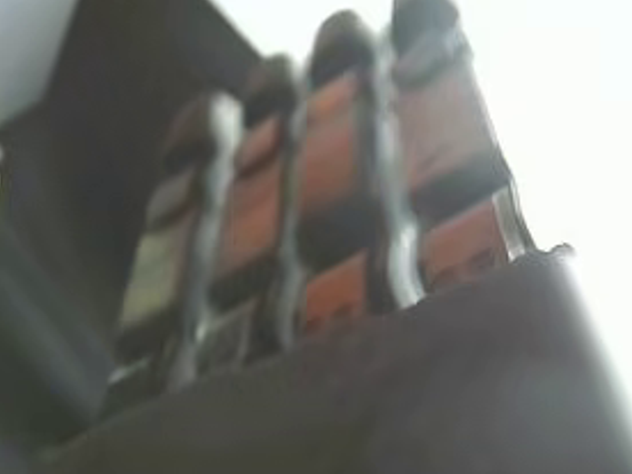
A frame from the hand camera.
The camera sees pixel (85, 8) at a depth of 79.8 cm.
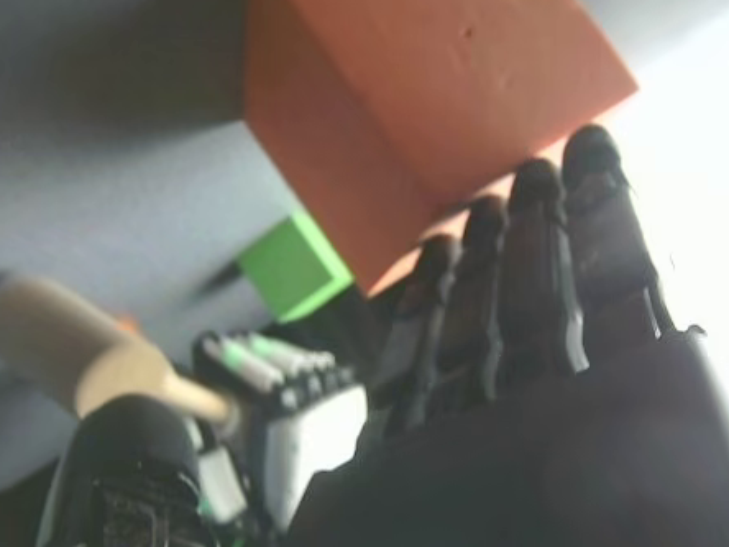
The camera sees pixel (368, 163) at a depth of 18.8 cm.
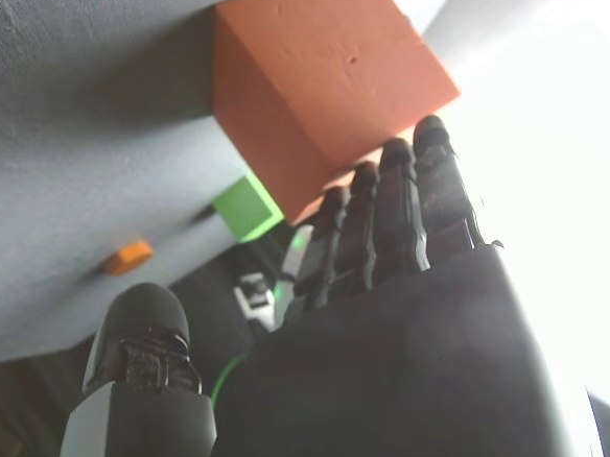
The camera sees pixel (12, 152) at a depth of 17.8 cm.
